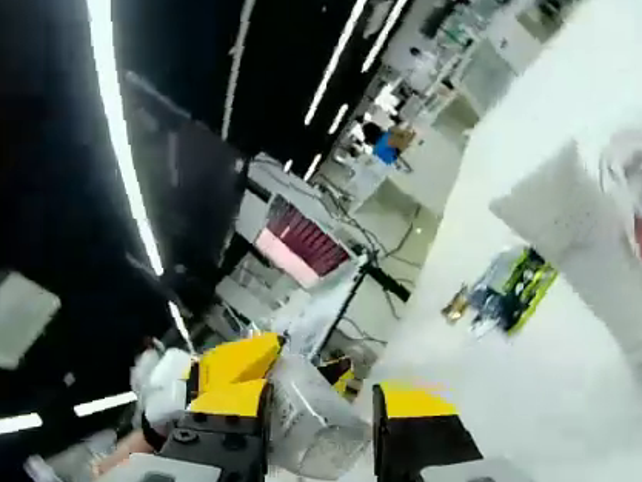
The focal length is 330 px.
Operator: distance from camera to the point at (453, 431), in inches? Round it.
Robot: 3 inches
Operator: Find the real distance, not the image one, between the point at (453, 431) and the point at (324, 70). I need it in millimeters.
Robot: 5552 millimeters
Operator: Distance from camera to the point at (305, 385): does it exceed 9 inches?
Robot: no
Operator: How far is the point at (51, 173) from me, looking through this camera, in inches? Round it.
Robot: 69 inches
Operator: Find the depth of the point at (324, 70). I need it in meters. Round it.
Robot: 4.83 meters
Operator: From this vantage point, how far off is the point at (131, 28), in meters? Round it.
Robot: 1.67 meters
